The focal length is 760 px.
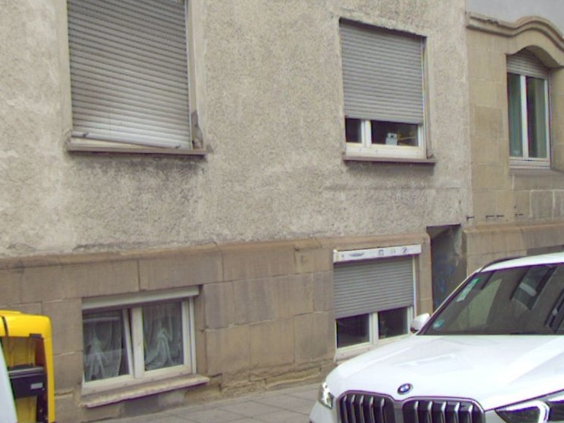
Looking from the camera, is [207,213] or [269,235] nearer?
[207,213]

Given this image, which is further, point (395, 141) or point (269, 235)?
point (395, 141)

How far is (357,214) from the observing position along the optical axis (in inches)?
379

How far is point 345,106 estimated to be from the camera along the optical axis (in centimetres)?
956

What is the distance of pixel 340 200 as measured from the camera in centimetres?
941

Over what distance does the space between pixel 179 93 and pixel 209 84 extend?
359 mm

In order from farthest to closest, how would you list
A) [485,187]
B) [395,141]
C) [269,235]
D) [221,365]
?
[485,187] > [395,141] > [269,235] > [221,365]

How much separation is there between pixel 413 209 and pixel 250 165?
300 centimetres

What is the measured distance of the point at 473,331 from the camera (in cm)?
506

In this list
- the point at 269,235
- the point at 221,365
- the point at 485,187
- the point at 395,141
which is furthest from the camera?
the point at 485,187

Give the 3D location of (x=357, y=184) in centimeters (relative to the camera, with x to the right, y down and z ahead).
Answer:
(92, -32, 965)

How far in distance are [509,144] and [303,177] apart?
4.75 metres

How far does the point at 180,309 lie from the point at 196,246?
2.27 feet

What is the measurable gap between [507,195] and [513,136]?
957 mm

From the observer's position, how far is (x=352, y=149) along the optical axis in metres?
9.81

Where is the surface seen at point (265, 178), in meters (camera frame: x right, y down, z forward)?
(-0.19, -0.35, 8.54)

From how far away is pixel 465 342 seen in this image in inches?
177

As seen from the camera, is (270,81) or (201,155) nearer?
(201,155)

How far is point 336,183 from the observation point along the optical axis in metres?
9.39

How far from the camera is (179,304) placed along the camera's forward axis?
26.0ft

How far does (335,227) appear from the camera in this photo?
30.6 ft

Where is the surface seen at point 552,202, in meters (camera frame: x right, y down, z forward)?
(4.49, -0.14, 13.33)

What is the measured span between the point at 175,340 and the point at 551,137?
8778 mm
